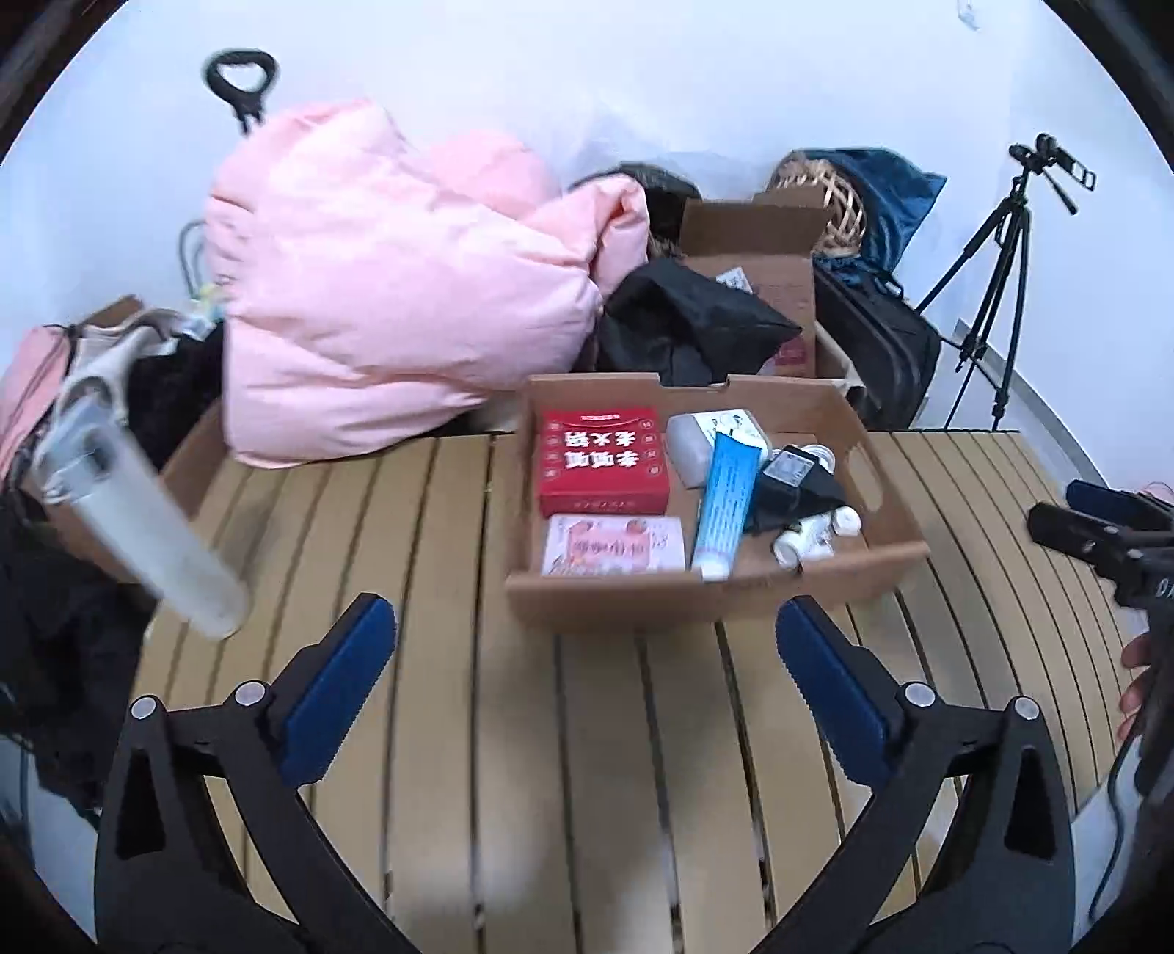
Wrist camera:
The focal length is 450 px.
Point to the pink packet, then give the depth in cm.
=> (x=615, y=544), 33 cm
Locate the slatted tan worktop with one point.
=> (x=602, y=771)
Locate a red carton and estimate the distance from the camera (cm).
=> (x=604, y=461), 36 cm
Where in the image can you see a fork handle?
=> No fork handle in view, so I can't say.
